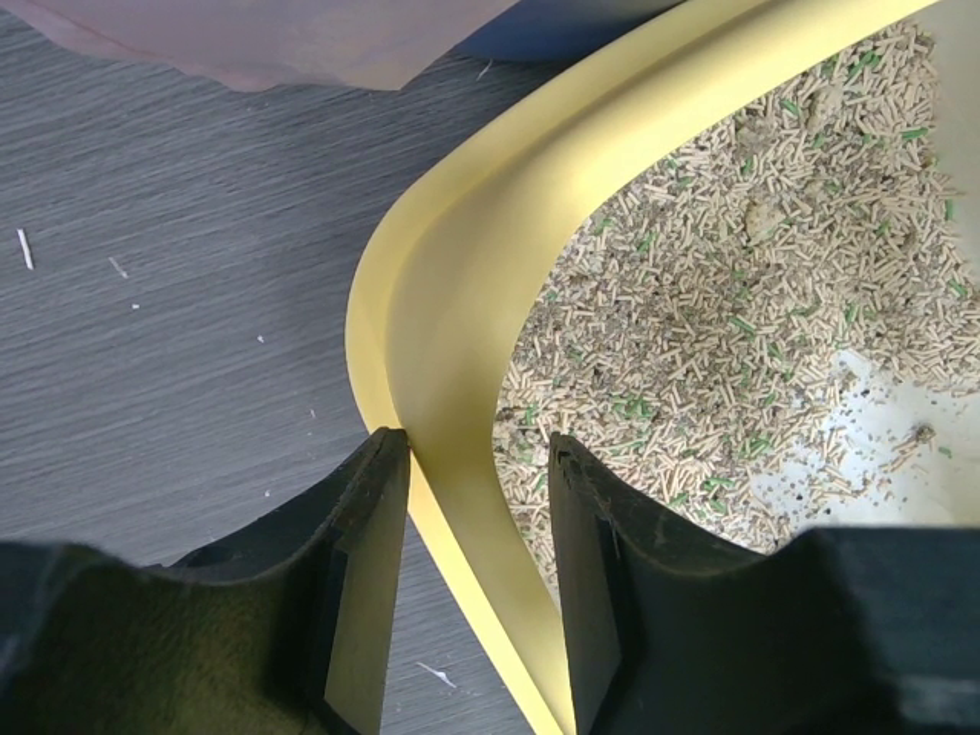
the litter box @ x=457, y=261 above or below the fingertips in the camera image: above
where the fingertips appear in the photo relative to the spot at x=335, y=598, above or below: above
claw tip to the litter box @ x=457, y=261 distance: 0.049 m
